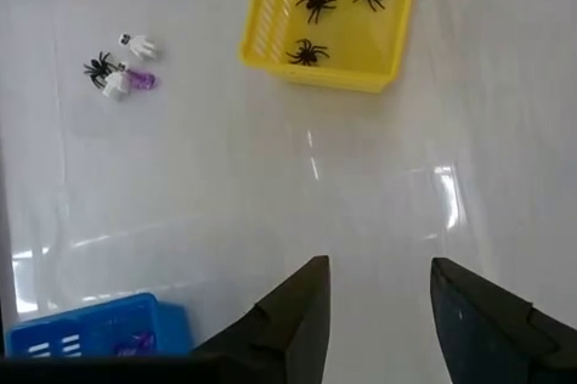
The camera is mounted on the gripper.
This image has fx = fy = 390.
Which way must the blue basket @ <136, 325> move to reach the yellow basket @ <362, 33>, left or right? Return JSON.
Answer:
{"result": "right"}
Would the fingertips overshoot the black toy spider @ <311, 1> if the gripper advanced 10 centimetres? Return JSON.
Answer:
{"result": false}
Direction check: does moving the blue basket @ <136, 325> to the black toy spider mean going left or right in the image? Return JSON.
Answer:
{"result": "right"}
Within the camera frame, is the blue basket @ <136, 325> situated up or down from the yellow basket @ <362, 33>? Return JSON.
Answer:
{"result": "down"}
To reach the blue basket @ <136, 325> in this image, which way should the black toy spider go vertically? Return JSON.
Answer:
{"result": "down"}
